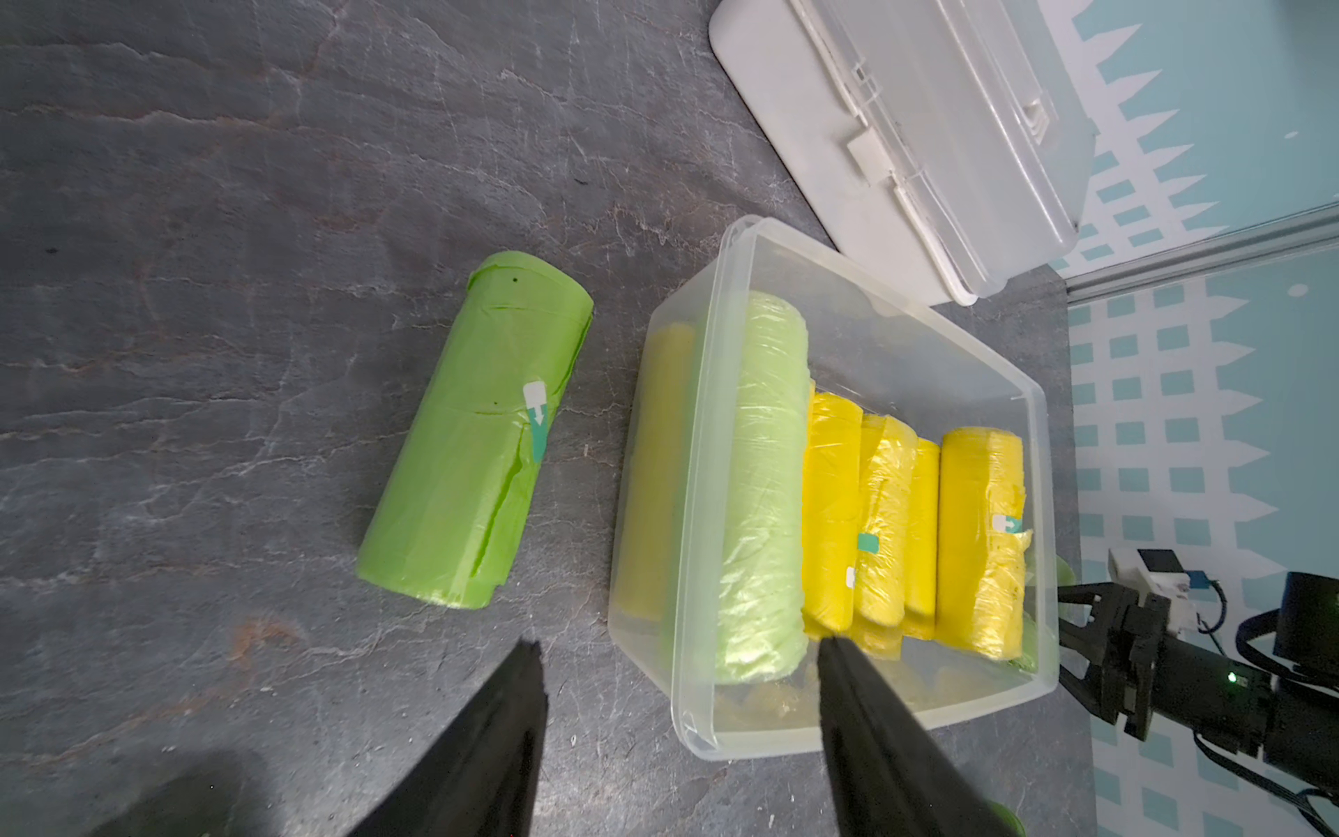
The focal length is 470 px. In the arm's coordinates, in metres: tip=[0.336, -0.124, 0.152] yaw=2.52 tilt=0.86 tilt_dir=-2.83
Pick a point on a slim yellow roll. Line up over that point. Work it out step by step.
Slim yellow roll: at (983, 538)
Going straight down, the gripper lands at: (497, 580)
Error right in the picture ≈ 0.287 m
Error up in the picture ≈ 0.009 m
Picture right, in the arm's axes = (cos(yaw), sin(yaw)) = (cos(2.52), sin(2.52)) = (-0.813, 0.582)
Picture up, in the arm's axes = (-sin(yaw), cos(yaw)) = (-0.582, -0.813)
Move = error right · picture right + error up · picture up = 0.287 · (-0.813, 0.582) + 0.009 · (-0.582, -0.813) = (-0.239, 0.160) m
Target = tip + move = (0.336, -0.124) + (-0.239, 0.160) = (0.097, 0.036) m
Distance to move = √((-0.239)² + 0.160²) = 0.288 m
Lined up before moving (within 0.02 m)? 0.288 ≥ 0.02, so no
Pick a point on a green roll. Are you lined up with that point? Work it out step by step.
Green roll: at (448, 521)
Going straight down, the gripper lands at: (497, 580)
Error right in the picture ≈ -0.029 m
Error up in the picture ≈ 0.026 m
Picture right, in the arm's axes = (cos(yaw), sin(yaw)) = (cos(2.52), sin(2.52)) = (-0.813, 0.582)
Picture up, in the arm's axes = (-sin(yaw), cos(yaw)) = (-0.582, -0.813)
Move = error right · picture right + error up · picture up = -0.029 · (-0.813, 0.582) + 0.026 · (-0.582, -0.813) = (0.008, -0.038) m
Target = tip + move = (0.336, -0.124) + (0.008, -0.038) = (0.344, -0.162) m
Distance to move = √(0.008² + (-0.038)²) = 0.039 m
Lined up (within 0.02 m)? 0.039 ≥ 0.02, so no
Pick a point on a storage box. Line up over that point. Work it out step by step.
Storage box: at (890, 356)
Going straight down, the gripper lands at: (497, 580)
Error right in the picture ≈ 0.227 m
Error up in the picture ≈ 0.119 m
Picture right, in the arm's axes = (cos(yaw), sin(yaw)) = (cos(2.52), sin(2.52)) = (-0.813, 0.582)
Picture up, in the arm's axes = (-sin(yaw), cos(yaw)) = (-0.582, -0.813)
Move = error right · picture right + error up · picture up = 0.227 · (-0.813, 0.582) + 0.119 · (-0.582, -0.813) = (-0.254, 0.035) m
Target = tip + move = (0.336, -0.124) + (-0.254, 0.035) = (0.082, -0.089) m
Distance to move = √((-0.254)² + 0.035²) = 0.256 m
Lined up before moving (within 0.02 m)? 0.256 ≥ 0.02, so no
